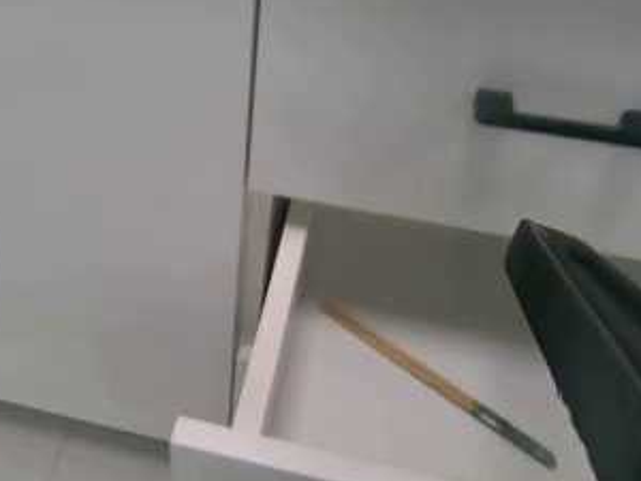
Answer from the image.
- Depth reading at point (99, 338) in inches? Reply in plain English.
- 26.0 in, roughly.
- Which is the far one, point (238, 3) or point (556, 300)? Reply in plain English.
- Point (238, 3), by depth.
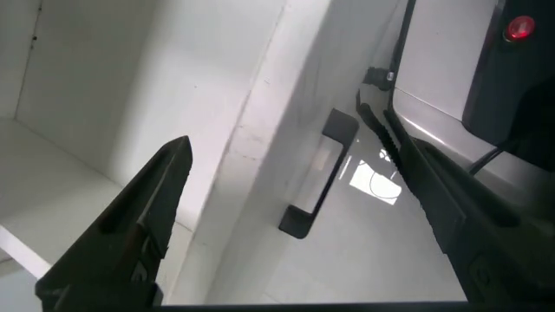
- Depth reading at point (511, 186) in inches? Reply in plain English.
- 14.0 in, roughly.
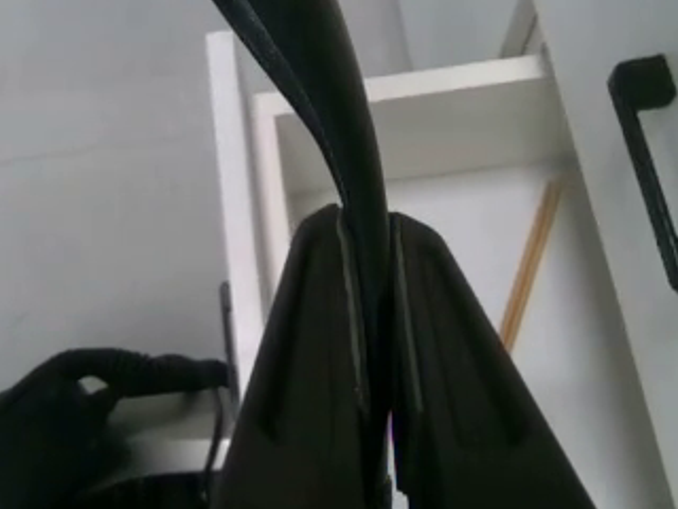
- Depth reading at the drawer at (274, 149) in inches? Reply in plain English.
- 17.9 in, roughly.
